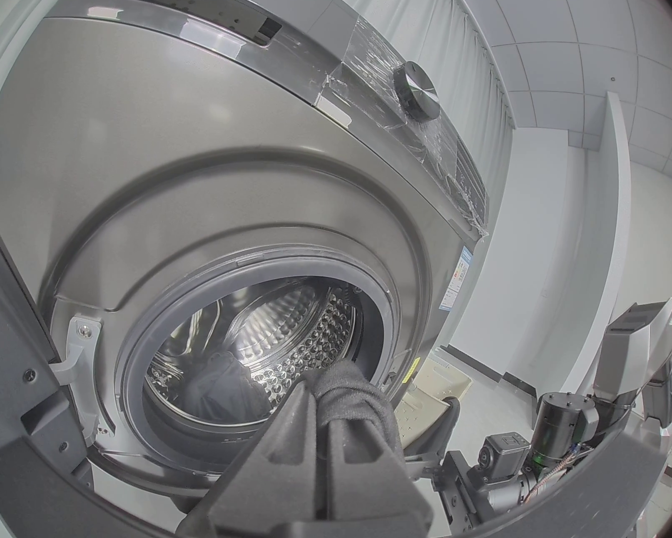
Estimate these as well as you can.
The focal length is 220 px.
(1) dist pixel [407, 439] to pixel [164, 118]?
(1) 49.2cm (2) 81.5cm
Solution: (2)
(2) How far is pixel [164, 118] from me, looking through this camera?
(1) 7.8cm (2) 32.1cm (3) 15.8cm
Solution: (1)
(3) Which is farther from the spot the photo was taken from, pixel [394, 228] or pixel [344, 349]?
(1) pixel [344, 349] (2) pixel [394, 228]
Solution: (1)
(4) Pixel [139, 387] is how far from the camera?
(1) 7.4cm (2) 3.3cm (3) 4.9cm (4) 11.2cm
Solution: (4)
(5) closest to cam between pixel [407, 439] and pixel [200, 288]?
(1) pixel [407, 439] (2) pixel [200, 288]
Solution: (2)
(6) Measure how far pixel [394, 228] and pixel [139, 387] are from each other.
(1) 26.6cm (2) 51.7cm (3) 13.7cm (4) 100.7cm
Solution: (1)
